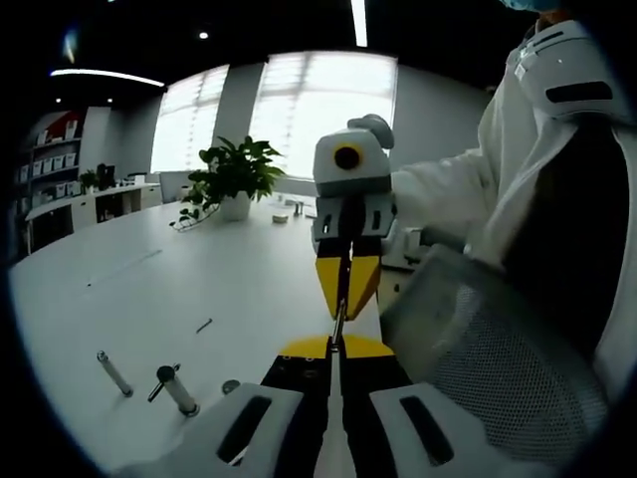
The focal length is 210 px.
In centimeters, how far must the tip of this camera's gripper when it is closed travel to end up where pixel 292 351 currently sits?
3.5

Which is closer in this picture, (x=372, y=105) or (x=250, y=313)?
(x=250, y=313)

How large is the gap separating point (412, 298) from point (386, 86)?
2652mm

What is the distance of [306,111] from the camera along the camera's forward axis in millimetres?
2206

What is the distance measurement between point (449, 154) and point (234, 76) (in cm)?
313.9

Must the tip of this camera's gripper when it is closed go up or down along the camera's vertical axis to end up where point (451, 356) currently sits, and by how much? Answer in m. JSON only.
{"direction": "down", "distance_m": 0.087}

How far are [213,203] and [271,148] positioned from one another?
31.6 cm

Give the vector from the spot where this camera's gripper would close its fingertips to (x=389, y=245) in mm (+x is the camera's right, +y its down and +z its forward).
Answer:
(43, -57, 54)

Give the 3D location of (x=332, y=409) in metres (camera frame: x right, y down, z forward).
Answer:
(0.000, 0.178, 0.174)

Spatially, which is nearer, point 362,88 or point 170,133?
point 362,88

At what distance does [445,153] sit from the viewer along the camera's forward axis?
2097 mm

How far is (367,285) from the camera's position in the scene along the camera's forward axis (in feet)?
0.470

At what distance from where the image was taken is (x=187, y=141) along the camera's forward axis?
8.358ft

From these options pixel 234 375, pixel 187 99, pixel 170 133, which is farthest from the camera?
pixel 170 133

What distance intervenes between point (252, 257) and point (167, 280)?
0.229 meters

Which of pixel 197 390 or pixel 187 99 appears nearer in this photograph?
pixel 197 390

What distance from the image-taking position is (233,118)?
227.8cm

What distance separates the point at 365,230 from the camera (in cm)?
17.6

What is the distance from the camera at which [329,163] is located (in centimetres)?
18.5

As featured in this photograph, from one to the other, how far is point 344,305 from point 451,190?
248 millimetres

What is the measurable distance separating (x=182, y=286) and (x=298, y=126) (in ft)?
8.080

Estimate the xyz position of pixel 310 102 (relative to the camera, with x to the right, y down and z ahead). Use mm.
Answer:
(-283, -1735, 2166)

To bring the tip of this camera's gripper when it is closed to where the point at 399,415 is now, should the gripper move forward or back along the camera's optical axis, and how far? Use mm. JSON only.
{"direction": "back", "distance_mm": 71}

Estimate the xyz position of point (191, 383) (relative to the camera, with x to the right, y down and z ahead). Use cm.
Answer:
(-16.0, 15.8, 15.8)

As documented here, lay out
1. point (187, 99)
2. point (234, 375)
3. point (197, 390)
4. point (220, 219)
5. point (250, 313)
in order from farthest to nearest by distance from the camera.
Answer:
1. point (187, 99)
2. point (220, 219)
3. point (250, 313)
4. point (234, 375)
5. point (197, 390)

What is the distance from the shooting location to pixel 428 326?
27.4cm

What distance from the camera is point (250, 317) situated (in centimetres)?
30.1
